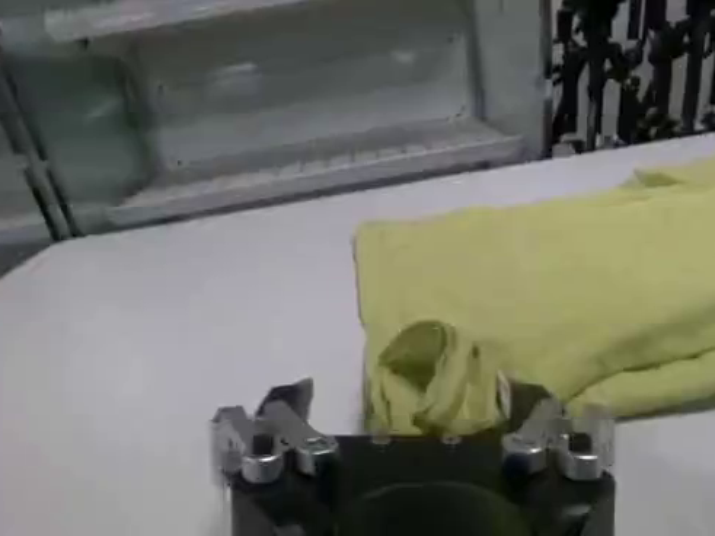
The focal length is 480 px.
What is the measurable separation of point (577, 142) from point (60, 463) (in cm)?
125.4

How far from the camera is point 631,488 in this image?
0.170 metres

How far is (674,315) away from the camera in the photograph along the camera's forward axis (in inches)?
9.74

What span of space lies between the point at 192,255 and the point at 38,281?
0.155m

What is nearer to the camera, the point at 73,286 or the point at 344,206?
the point at 73,286

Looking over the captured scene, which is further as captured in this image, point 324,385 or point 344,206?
point 344,206

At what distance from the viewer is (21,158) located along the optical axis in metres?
0.894

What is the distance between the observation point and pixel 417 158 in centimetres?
101.7

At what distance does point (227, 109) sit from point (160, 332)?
3.621 feet

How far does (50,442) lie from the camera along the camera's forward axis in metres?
0.251

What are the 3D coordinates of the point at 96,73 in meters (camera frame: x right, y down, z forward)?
(-0.607, -0.453, 1.144)

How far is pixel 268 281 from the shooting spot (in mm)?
396

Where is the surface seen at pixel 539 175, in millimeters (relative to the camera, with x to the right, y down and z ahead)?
(210, -106, 545)

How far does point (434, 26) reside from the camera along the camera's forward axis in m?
1.262

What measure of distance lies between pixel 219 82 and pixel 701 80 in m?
1.258

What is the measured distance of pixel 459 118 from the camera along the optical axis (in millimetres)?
1313

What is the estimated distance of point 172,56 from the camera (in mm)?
1262

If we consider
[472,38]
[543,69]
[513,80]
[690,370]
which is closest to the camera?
[690,370]

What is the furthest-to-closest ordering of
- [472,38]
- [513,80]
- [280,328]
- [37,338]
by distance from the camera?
1. [472,38]
2. [513,80]
3. [37,338]
4. [280,328]

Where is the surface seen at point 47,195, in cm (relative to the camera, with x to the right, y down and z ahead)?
(-57.9, -13.4, 91.8)

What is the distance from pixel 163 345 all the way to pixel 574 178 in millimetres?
437

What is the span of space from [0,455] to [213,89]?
1.210 meters

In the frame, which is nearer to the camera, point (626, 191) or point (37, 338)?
point (37, 338)
